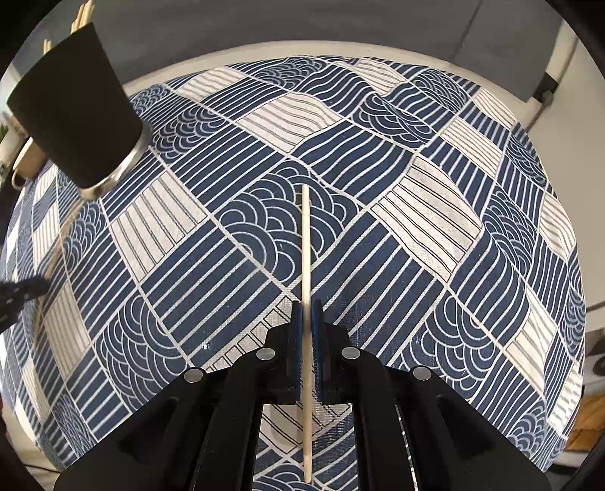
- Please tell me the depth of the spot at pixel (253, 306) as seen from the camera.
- Around 5.1 inches
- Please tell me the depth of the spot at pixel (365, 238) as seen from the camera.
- Around 5.7 inches
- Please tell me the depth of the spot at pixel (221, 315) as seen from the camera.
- Around 5.0 inches
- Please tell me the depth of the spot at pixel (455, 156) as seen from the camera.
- Around 6.8 inches
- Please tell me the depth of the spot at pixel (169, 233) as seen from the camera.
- Around 5.8 inches
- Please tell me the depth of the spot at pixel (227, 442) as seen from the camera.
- Around 1.4 inches
